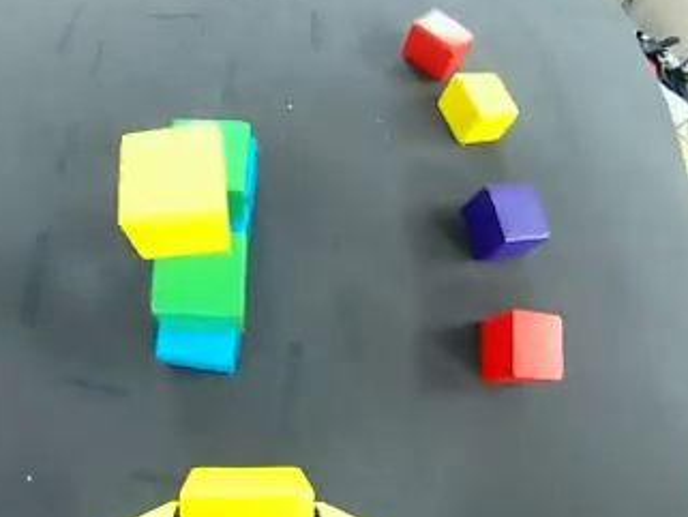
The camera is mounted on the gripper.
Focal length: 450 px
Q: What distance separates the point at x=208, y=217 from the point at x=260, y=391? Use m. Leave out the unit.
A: 0.099
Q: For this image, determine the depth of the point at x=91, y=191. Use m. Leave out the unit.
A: 0.203
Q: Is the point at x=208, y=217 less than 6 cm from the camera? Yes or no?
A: no
